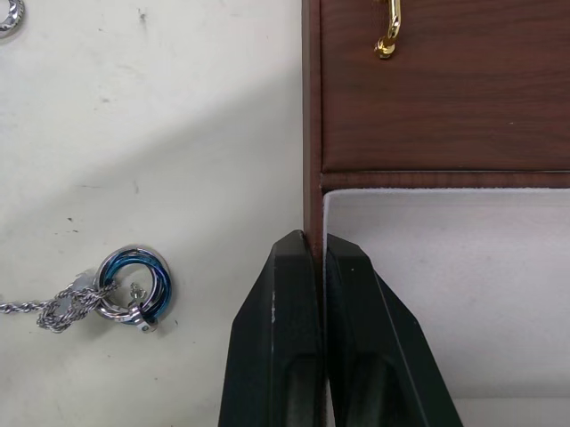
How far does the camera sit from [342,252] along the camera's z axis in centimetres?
8.3

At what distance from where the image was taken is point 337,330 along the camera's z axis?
0.07m

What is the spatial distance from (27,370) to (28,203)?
2.02 inches

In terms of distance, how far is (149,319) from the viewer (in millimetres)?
104

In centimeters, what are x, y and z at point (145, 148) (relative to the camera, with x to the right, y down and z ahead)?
(-4.5, -2.1, 11.3)

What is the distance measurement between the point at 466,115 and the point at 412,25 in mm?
26

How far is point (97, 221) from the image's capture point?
110 mm

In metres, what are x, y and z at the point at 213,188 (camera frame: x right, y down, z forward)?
(-0.022, -0.008, 0.112)

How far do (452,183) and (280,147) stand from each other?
0.176ft

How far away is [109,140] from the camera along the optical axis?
11.3 centimetres

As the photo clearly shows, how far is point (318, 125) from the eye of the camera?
8.3 centimetres

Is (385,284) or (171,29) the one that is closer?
(385,284)

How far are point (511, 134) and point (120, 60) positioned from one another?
0.389ft

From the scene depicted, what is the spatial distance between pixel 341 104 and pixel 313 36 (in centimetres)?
1.9

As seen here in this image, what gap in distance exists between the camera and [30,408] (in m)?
0.10

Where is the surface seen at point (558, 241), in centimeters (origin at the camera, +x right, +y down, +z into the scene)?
(8.7, 0.9, 10.8)

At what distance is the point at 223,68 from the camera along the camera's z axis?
116mm

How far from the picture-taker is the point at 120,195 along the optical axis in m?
0.11

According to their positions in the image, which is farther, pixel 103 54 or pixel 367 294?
pixel 103 54

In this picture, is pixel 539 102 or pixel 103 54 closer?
pixel 539 102

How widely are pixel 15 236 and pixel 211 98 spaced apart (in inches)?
2.99
